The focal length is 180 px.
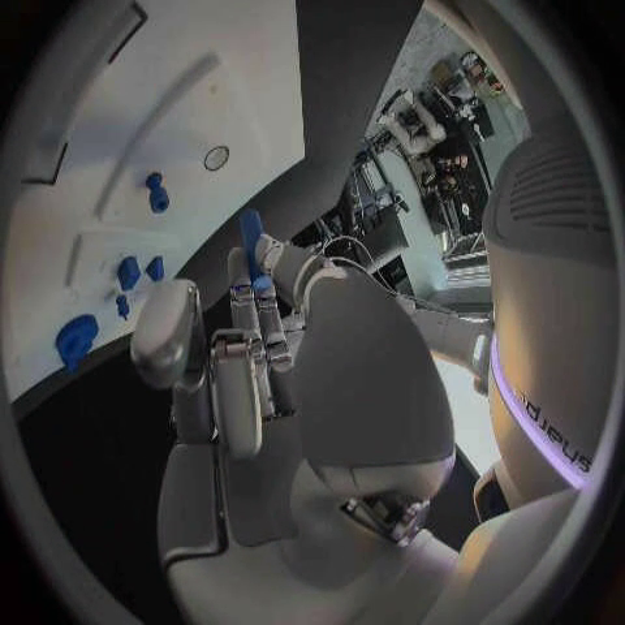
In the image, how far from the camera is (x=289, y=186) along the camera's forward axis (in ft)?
0.836

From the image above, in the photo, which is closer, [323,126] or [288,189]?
[323,126]

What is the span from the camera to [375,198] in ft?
4.256

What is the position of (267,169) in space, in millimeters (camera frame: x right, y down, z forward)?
(-49, -132, 177)

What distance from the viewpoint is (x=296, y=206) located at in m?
0.352

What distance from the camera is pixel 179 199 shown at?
0.115m

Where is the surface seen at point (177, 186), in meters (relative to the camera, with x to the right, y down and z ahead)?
(-0.104, -0.079, 0.103)

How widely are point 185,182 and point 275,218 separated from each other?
0.238 meters

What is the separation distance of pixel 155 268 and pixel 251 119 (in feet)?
0.506

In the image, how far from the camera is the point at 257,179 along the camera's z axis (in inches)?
7.01

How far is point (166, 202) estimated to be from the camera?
3.32 inches

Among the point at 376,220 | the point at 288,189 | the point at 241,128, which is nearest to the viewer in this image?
the point at 241,128

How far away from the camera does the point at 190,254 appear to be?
0.210m

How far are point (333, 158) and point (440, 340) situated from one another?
1.240 ft

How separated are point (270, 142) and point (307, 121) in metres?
0.045

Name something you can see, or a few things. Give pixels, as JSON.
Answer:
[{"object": "board", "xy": [155, 106]}]

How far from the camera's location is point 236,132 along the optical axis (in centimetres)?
10.2

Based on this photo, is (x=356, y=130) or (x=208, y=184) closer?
(x=208, y=184)
